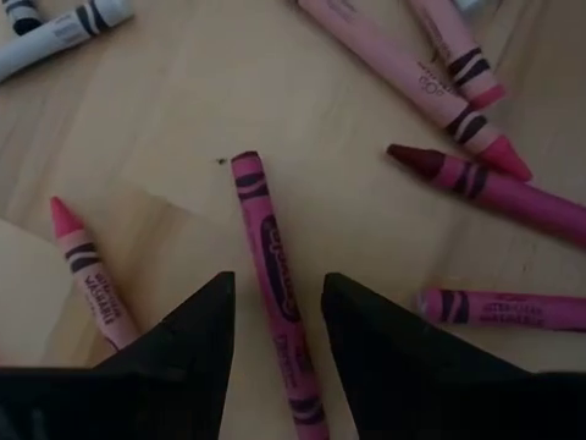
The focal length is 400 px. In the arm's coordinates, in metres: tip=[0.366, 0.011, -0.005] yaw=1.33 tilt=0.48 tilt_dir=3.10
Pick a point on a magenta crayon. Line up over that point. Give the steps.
Magenta crayon: pixel (267, 256)
Where the gripper would land: (284, 292)
Gap right in the picture ≈ -0.004 m
Gap up in the picture ≈ 0.010 m
Picture right, in the arm's axes = (cos(yaw), sin(yaw)) = (cos(1.33), sin(1.33)) = (0.238, 0.971)
Picture up, in the arm's axes = (-sin(yaw), cos(yaw)) = (-0.971, 0.238)
Move = gap right × picture right + gap up × picture up = -0.004 × (0.238, 0.971) + 0.010 × (-0.971, 0.238) = (-0.011, -0.002) m
New position = tip + move = (0.366, 0.011) + (-0.011, -0.002) = (0.355, 0.009) m
Length of the move = √((-0.011)² + (-0.002)²) = 0.011 m
Lined up before moving (within 0.02 m)? 0.011 < 0.02, so yes
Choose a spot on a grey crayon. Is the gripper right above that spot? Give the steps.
Grey crayon: pixel (15, 55)
Where the gripper would land: (284, 292)
Gap right in the picture ≈ -0.079 m
Gap up in the picture ≈ 0.070 m
Picture right, in the arm's axes = (cos(yaw), sin(yaw)) = (cos(1.33), sin(1.33)) = (0.238, 0.971)
Picture up, in the arm's axes = (-sin(yaw), cos(yaw)) = (-0.971, 0.238)
Move = gap right × picture right + gap up × picture up = -0.079 × (0.238, 0.971) + 0.070 × (-0.971, 0.238) = (-0.087, -0.060) m
New position = tip + move = (0.366, 0.011) + (-0.087, -0.060) = (0.279, -0.049) m
Length of the move = √((-0.087)² + (-0.060)²) = 0.106 m
Lined up (within 0.02 m)? 0.106 ≥ 0.02, so no
